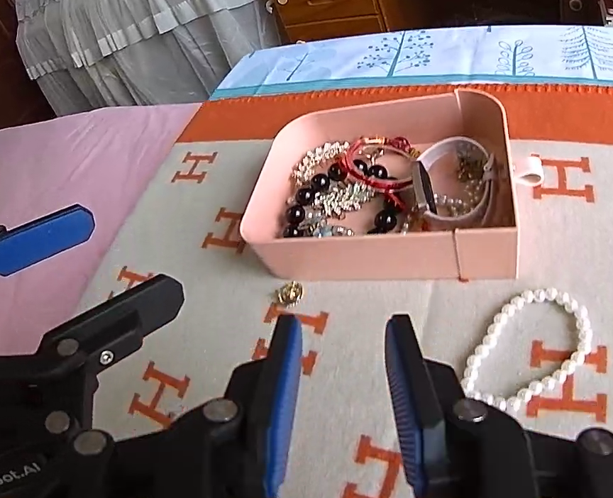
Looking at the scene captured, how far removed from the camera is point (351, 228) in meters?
0.31

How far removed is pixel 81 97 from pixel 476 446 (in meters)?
2.25

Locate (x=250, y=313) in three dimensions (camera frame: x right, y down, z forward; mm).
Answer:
(-39, 46, 301)

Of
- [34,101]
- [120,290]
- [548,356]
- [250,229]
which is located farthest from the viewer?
[34,101]

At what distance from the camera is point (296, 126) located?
0.34 metres

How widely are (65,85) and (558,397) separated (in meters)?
2.28

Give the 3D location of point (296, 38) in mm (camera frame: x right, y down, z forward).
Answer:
(-41, -653, 1242)

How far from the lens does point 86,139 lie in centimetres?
91.4

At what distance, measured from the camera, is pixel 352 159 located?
310 millimetres

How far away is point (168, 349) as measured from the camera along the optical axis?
30.9 cm

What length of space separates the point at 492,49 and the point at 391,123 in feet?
0.57

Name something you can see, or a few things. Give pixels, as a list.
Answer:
- pearl bracelet [533,350]

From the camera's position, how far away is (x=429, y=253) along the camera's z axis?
0.789 ft

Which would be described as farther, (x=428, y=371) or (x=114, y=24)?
(x=114, y=24)

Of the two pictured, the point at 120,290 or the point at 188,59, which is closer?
the point at 120,290

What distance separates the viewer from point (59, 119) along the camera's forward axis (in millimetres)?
1103

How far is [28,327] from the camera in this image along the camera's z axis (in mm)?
604

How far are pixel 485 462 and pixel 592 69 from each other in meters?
0.40
